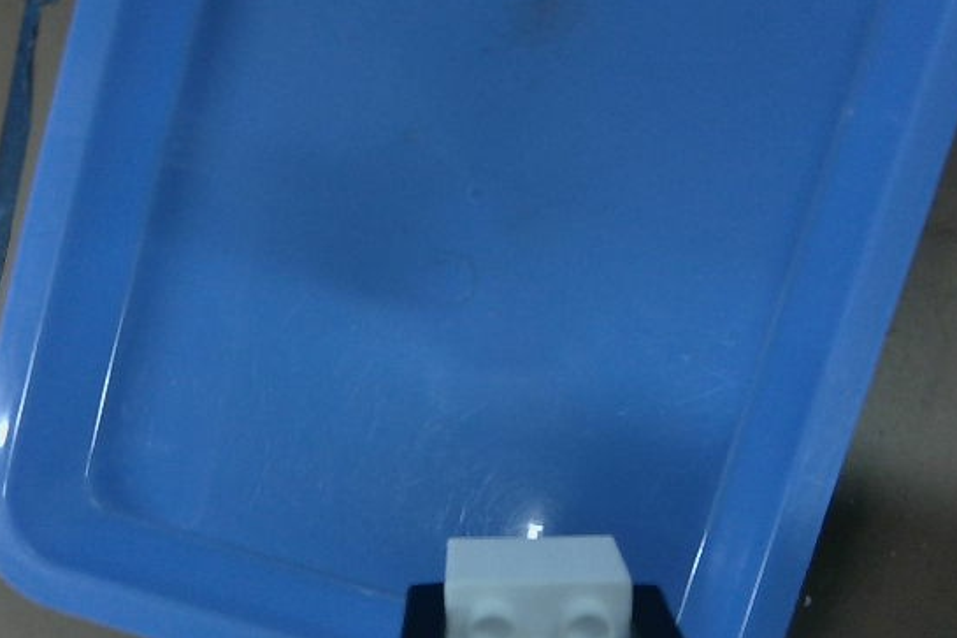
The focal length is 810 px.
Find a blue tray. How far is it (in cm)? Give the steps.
Position in the image: (503, 222)
Edges: (9, 297), (896, 297)
Size in the image = 896 − 9 = 887 px
True size ≈ 24.6 cm
Depth = focal length × true size / size in the image = 810 × 24.6 / 887 = 22.5 cm
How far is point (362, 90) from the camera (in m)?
0.246
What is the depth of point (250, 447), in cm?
25.5
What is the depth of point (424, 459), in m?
0.254
